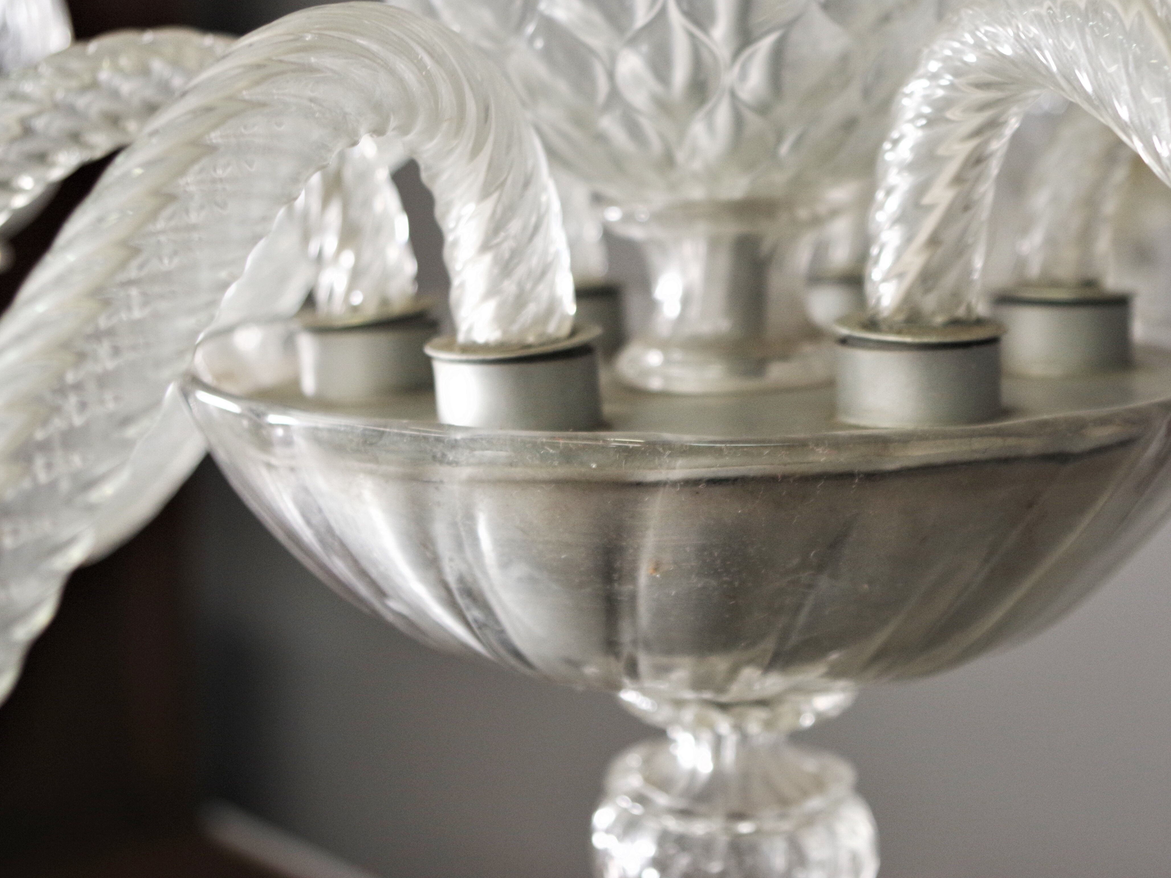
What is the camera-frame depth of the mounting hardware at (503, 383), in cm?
50.8
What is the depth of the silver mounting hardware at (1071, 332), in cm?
59.4
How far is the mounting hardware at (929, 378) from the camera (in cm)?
51.0
